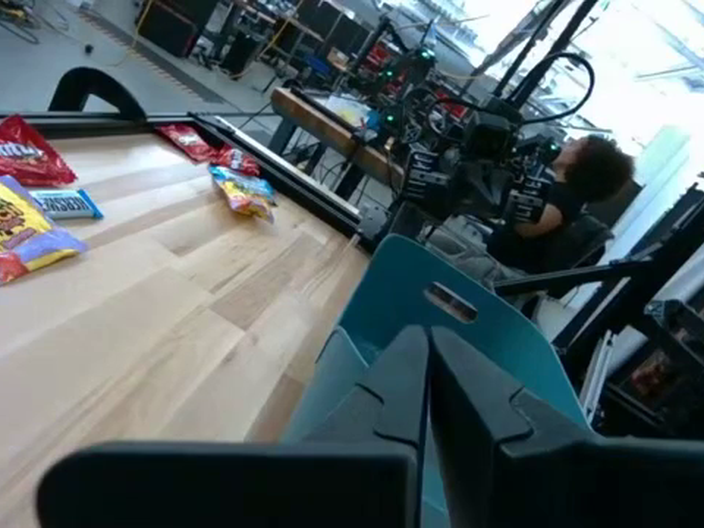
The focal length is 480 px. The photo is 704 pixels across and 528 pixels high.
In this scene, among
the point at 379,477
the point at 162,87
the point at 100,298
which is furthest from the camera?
the point at 162,87

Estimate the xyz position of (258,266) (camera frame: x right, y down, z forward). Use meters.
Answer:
(-0.099, 0.003, 0.522)

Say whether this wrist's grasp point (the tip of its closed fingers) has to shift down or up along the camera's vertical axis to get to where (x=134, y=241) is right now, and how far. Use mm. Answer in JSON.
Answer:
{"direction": "up", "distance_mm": 40}

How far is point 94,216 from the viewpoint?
431mm

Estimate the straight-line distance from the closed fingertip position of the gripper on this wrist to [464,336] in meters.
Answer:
0.38

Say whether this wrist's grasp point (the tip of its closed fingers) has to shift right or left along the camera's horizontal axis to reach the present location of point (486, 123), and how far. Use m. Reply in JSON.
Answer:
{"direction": "right", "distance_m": 0.141}

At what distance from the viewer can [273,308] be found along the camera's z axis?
18.39 inches

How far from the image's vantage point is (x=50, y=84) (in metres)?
3.02

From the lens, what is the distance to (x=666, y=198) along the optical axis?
4379 millimetres

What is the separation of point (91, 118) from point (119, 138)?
0.04 m

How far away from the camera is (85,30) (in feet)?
14.15

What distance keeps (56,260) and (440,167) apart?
1.345ft

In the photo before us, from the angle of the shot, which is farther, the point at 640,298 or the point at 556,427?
the point at 640,298

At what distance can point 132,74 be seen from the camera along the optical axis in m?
4.00

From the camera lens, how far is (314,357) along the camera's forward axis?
437 millimetres

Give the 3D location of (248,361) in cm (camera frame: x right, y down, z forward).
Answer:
(-8.1, 7.7, 38.2)

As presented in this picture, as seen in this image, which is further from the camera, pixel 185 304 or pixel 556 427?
pixel 185 304

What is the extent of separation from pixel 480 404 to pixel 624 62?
5535mm

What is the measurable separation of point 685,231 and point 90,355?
770mm

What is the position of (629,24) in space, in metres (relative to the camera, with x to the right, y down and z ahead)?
(2.689, -2.322, 4.386)

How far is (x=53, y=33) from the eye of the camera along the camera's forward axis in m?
3.80

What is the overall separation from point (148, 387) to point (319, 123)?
1619mm

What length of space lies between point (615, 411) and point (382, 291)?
569 millimetres

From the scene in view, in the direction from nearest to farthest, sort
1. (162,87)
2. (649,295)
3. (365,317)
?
1. (365,317)
2. (649,295)
3. (162,87)

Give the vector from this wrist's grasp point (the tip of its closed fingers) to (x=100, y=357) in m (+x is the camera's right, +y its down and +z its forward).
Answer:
(-0.176, 0.039, 0.200)

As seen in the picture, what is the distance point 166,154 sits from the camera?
63.7 centimetres
